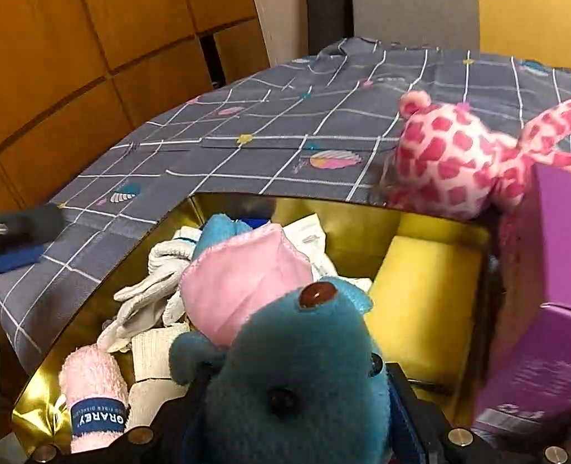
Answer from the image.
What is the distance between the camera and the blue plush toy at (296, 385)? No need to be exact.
Estimated at 79 millimetres.
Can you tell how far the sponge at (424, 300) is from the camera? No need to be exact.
About 198 millimetres from the camera.
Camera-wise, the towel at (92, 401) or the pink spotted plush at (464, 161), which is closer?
Looks like the towel.
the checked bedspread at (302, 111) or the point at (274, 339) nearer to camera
That would be the point at (274, 339).
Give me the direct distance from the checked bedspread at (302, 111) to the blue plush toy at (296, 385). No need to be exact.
~556 millimetres
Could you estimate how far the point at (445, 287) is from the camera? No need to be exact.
Looks like 201 millimetres.
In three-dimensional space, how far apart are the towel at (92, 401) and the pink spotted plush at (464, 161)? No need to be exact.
310 millimetres
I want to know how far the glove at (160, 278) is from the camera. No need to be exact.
Roughly 226 millimetres from the viewpoint.
